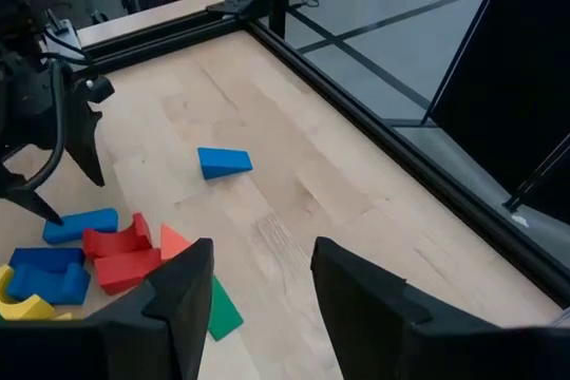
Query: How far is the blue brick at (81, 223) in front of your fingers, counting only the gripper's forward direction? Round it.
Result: In the gripper's forward direction, the gap from the tips to the blue brick at (81, 223) measures 22 centimeters.
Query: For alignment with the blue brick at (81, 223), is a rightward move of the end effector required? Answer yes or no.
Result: No
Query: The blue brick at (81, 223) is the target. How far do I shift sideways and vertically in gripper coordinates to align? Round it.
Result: The in-plane displacement from the gripper axis to the blue brick at (81, 223) amounts to 17 centimeters to the left and 10 centimeters down.
